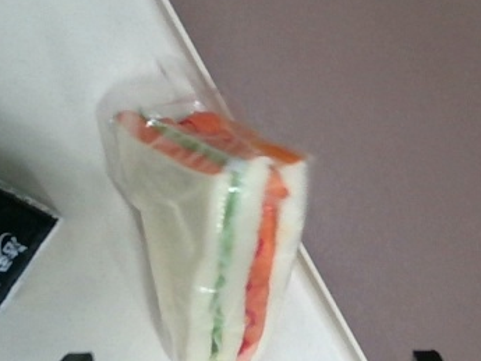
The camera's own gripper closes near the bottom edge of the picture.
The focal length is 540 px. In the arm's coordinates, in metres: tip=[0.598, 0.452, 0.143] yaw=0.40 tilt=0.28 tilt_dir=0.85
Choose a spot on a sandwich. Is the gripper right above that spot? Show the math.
Sandwich: at (215, 250)
Where the gripper would land: (225, 294)
Offset right in the image ~ -0.006 m
Offset up in the image ~ 0.022 m
Image right, in the arm's axes = (cos(yaw), sin(yaw)) = (cos(0.40), sin(0.40)) = (0.921, 0.389)
Image up, in the arm's axes = (-sin(yaw), cos(yaw)) = (-0.389, 0.921)
Move = offset right * image right + offset up * image up = -0.006 * (0.921, 0.389) + 0.022 * (-0.389, 0.921) = (-0.014, 0.018) m
Target = tip + move = (0.598, 0.452) + (-0.014, 0.018) = (0.584, 0.470) m
Length of the move = sqrt((-0.014)**2 + 0.018**2) = 0.023 m
Lined up (within 0.02 m)? 0.023 >= 0.02, so no
